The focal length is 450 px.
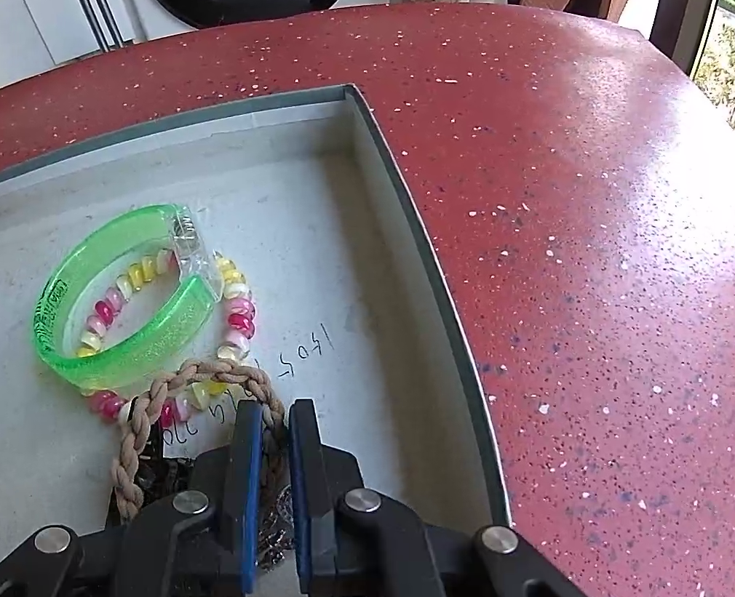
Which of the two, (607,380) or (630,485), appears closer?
(630,485)

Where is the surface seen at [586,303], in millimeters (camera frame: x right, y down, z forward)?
(87, 2, 161)

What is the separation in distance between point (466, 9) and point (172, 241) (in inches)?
12.24

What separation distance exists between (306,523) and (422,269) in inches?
3.16

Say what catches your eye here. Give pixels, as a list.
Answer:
- braided cord bracelet (137, 432)

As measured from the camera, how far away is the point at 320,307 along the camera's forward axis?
0.153 meters

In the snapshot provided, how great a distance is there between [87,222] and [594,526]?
237 mm

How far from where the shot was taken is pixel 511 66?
10.00 inches

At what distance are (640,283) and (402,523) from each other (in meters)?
0.154

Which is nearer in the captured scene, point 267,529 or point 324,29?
point 267,529

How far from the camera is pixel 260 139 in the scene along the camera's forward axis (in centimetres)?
18.3

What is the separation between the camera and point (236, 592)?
0.059m

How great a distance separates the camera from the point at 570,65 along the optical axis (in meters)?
0.262

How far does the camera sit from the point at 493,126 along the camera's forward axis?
0.217 m

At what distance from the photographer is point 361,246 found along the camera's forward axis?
16.7 centimetres

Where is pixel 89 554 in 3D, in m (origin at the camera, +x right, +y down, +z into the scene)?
(-0.045, 0.045, 0.056)

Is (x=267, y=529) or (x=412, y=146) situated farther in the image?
(x=412, y=146)

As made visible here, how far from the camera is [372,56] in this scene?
25.6cm
